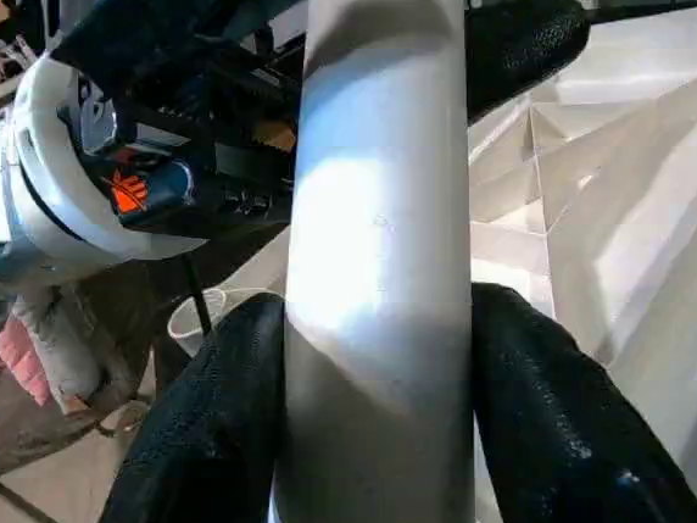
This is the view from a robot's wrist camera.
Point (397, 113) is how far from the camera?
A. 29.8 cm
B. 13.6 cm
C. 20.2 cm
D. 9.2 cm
D
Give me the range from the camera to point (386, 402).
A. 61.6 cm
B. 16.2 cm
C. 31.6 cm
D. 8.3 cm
D
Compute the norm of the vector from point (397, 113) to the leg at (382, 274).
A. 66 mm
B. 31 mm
B
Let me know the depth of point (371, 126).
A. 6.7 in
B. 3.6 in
B
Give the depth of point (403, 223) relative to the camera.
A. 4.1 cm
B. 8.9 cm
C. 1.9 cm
B
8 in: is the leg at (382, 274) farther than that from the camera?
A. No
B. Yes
A
